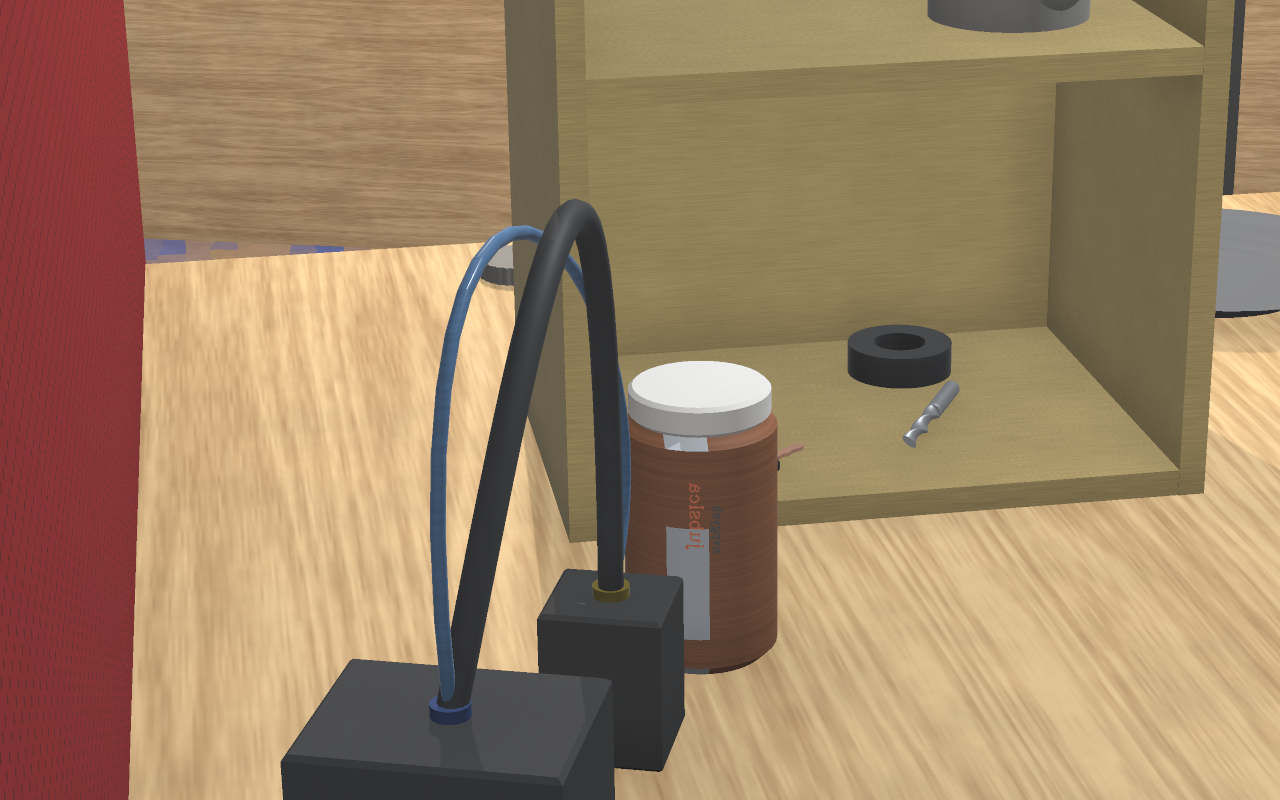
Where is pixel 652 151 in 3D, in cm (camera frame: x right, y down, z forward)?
(0.8, -15.2, 164.1)

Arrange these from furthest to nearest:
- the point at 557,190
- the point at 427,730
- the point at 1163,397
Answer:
the point at 1163,397 > the point at 557,190 > the point at 427,730

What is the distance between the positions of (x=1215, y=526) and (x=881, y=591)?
0.203 metres

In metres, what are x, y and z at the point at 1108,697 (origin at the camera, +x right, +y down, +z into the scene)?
(0.222, 0.141, 1.268)

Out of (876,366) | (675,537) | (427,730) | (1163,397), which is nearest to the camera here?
(427,730)

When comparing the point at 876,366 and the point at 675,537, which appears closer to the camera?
the point at 675,537

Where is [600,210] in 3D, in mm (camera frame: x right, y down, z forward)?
(-24, -117, 1649)

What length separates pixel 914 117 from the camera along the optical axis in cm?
166.0

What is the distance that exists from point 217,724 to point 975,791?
355 millimetres

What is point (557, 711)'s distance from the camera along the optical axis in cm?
94.6

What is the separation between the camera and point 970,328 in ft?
5.628

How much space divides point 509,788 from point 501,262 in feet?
3.281

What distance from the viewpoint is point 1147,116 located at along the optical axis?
1.503 meters

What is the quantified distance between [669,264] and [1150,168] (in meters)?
0.318

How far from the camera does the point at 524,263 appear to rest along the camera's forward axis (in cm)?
158.4

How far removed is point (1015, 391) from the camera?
1.613 metres

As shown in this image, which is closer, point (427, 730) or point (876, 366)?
point (427, 730)

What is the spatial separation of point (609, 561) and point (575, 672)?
53 mm

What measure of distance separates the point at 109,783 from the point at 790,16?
0.636 meters

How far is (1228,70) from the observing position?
1413mm

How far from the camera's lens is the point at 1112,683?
128.2cm

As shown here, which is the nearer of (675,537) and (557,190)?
(675,537)

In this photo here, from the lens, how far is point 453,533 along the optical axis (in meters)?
1.464
